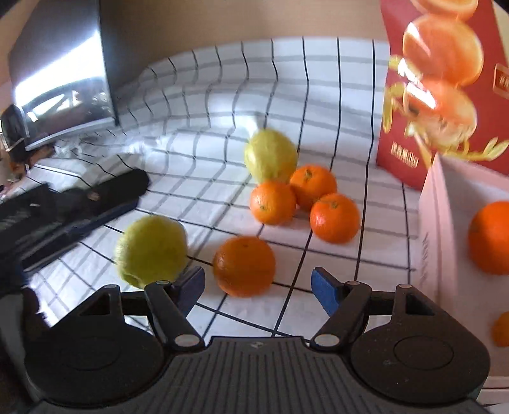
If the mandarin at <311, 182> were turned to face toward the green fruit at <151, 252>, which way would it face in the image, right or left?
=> left
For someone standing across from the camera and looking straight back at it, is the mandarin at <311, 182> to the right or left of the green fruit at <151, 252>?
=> left
